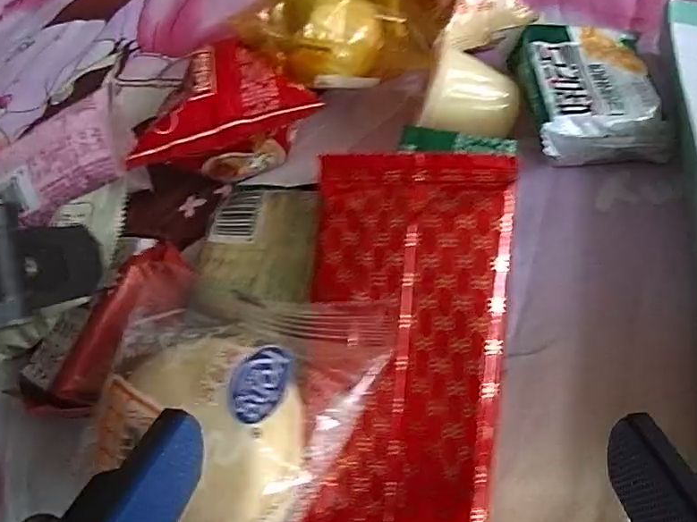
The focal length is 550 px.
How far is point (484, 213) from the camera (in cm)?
15.4
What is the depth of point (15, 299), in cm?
7.2
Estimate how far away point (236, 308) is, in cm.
15.4
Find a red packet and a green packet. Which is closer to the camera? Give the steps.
Red packet: at (412, 230), depth ≈ 15.6 cm
Green packet: at (417, 137), depth ≈ 18.8 cm
Compare the depths: 15.6 < 18.8
Closer to the camera: red packet
